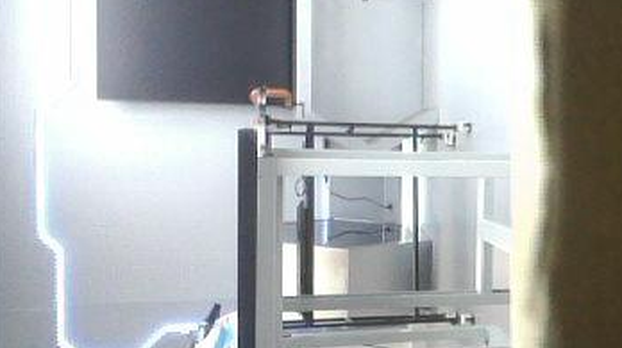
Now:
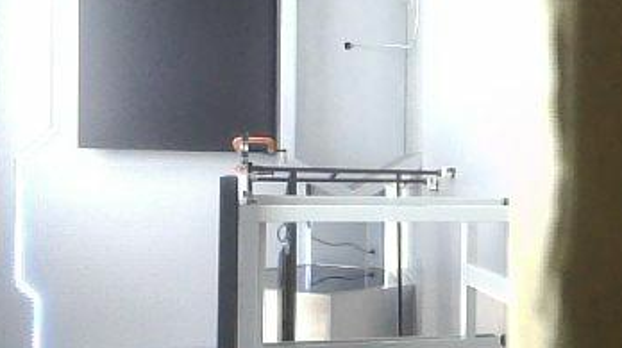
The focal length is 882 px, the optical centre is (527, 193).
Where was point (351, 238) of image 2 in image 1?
[368, 192]
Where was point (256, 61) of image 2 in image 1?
[273, 13]
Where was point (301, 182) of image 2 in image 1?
[318, 136]
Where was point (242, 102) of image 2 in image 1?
[259, 54]
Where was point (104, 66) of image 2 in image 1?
[121, 18]
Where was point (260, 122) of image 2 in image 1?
[277, 75]
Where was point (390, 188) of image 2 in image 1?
[407, 142]
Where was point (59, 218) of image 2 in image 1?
[80, 171]
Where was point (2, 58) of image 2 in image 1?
[20, 9]
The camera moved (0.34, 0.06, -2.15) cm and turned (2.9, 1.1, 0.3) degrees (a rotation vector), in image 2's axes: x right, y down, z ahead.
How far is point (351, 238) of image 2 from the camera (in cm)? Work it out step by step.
Match in image 1: (368, 192)
Lens distortion: small
With the camera's turn undone = (368, 192) rotated by (-2.9, -1.1, -0.3) degrees = (350, 238)
Disparity in x = 350 - 351 = -1 px, too small to triangulate
Estimated depth ~ 510.6 cm
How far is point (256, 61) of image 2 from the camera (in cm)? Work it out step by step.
Match in image 1: (273, 13)
Lens distortion: small
With the camera's turn undone = (273, 13) rotated by (-2.9, -1.1, -0.3) degrees = (256, 60)
Disparity in y = 60 - 61 = -1 px, too small to triangulate
Estimated depth ~ 426.7 cm
